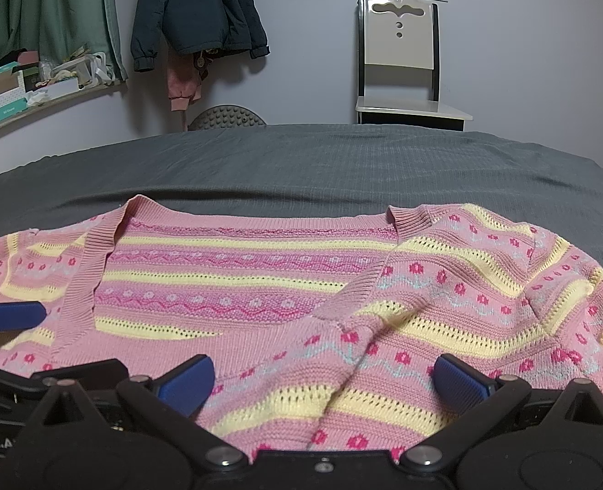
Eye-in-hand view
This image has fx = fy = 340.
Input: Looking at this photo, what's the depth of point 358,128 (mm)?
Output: It's 482 mm away.
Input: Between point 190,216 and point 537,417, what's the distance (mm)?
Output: About 255 mm apart.
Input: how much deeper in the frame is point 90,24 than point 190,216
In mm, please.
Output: 721 mm, approximately.
